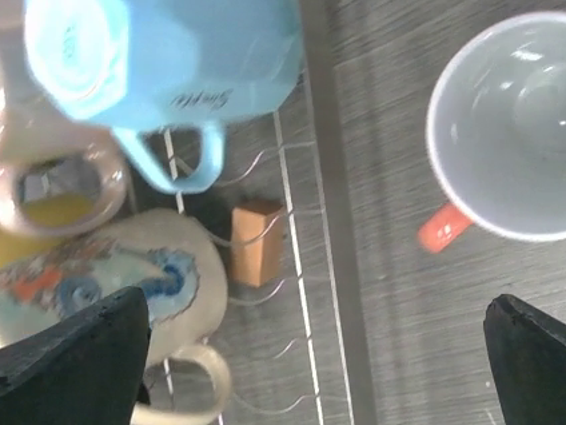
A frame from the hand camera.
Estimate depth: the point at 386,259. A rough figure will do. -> 36 centimeters.
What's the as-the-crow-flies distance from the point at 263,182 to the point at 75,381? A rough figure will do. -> That's roughly 29 centimeters.
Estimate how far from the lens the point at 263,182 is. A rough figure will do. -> The depth is 39 centimeters.
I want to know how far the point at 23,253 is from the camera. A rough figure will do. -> About 35 centimeters from the camera.
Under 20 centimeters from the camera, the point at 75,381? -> yep
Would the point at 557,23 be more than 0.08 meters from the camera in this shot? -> yep
